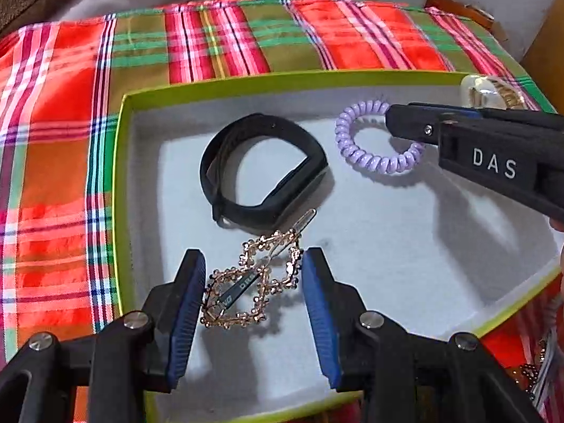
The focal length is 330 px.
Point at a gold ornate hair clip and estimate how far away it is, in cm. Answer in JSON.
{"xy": [228, 284], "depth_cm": 13.0}
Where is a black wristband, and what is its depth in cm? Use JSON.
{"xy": [263, 217], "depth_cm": 13.8}
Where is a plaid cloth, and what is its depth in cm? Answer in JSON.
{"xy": [22, 229], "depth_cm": 13.6}
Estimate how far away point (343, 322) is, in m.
0.079
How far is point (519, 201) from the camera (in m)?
0.070
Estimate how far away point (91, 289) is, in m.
0.127
